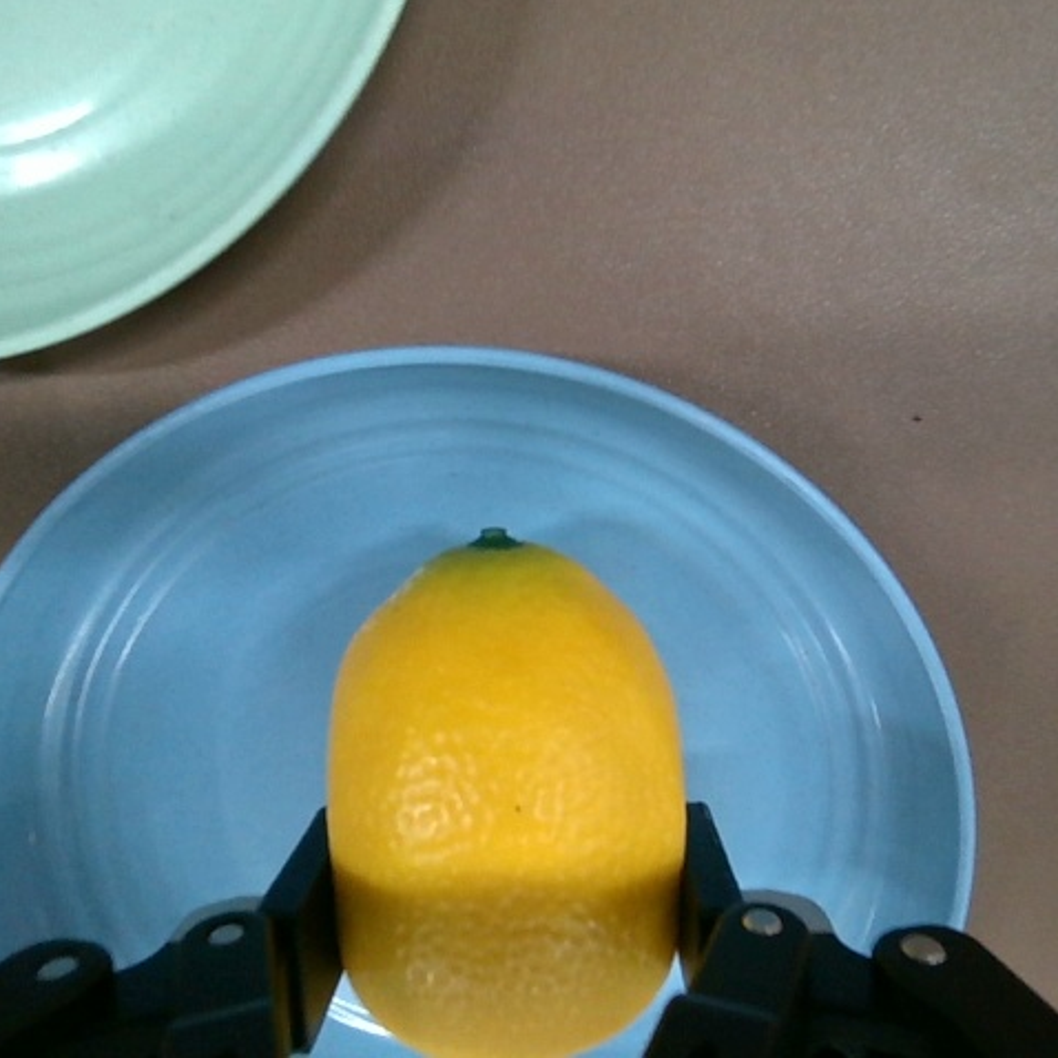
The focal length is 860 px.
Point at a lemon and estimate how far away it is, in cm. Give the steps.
Pixel: (507, 802)
Edges: (328, 793), (682, 793)
Span in the image = 682 - 328 = 354 px
Real span ≈ 5.4 cm
Depth = focal length × real span / span in the image = 860 × 5.4 / 354 = 13.1 cm
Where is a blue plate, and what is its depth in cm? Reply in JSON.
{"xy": [133, 724], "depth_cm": 17.5}
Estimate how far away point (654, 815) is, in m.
0.13
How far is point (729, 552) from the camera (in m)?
0.17
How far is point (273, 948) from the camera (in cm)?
11.1
